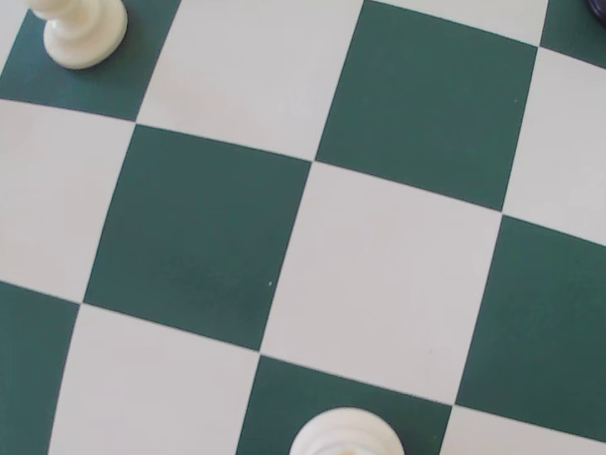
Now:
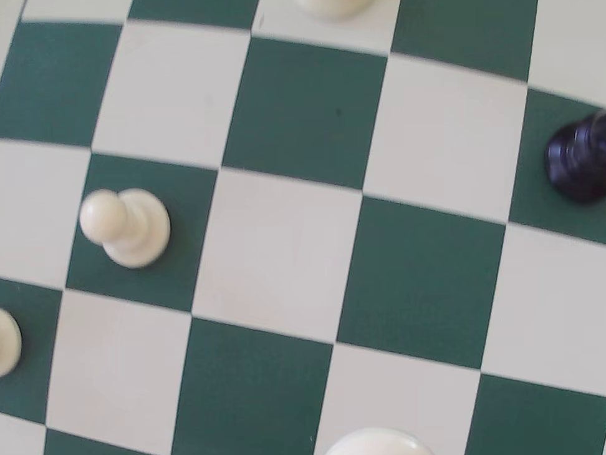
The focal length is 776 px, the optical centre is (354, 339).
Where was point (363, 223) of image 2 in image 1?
[362, 29]
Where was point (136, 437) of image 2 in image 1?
[43, 276]
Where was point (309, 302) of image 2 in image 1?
[286, 111]
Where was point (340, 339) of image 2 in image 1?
[320, 158]
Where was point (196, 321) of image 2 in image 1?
[140, 129]
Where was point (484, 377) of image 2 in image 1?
[506, 220]
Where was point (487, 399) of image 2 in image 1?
[509, 249]
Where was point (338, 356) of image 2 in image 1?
[316, 178]
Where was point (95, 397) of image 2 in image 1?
[4, 225]
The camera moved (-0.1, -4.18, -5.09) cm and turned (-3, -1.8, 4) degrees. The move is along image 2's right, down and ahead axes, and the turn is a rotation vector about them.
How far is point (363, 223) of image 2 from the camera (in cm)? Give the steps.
Same point in image 1: (362, 29)
Lens distortion: too large to triangulate
Depth by eye ≈ 19.2 cm
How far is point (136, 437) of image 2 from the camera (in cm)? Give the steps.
Same point in image 1: (43, 276)
Lens distortion: too large to triangulate
Depth by eye ≈ 19.6 cm
